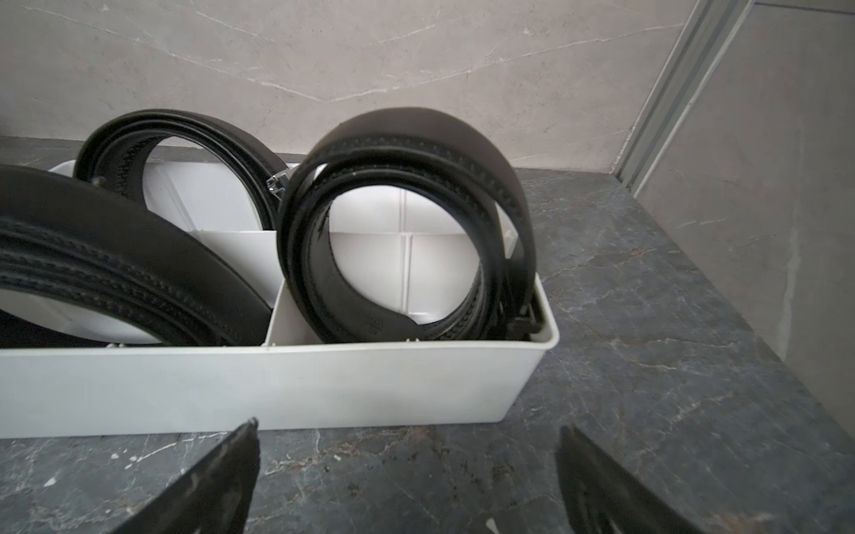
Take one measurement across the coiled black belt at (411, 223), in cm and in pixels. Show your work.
Physical size ≈ 11.1 cm
Opposite edges: (279, 226), (530, 222)
Apparent size = √((530 - 279)² + (226 - 222)²) = 251 px
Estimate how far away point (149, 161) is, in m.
0.233
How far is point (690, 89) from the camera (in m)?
0.381
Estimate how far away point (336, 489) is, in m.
0.155
